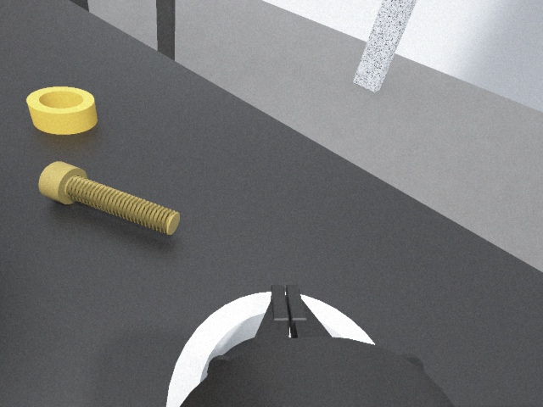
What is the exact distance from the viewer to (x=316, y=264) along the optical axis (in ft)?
0.725

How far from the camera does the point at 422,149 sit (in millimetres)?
2249

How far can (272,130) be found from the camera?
34.8 centimetres

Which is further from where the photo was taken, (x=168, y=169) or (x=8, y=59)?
(x=8, y=59)

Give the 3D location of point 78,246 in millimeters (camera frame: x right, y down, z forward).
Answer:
(-114, 25, 196)

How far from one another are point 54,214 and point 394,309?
22.2 centimetres

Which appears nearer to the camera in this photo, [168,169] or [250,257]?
[250,257]

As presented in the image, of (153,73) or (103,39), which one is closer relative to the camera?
(153,73)

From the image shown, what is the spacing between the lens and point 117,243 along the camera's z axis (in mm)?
203

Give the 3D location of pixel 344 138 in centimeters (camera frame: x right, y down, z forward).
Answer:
(46.9, -42.0, 214.6)

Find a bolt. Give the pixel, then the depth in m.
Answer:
(106, 198), 0.205 m

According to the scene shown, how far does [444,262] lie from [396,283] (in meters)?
0.052

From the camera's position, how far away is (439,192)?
188.5 cm

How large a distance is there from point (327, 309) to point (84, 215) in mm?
163

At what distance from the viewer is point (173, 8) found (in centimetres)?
199.9

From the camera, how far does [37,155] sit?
24.8 centimetres

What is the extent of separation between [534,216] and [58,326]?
2.349 m

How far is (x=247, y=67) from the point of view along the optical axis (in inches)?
108.97
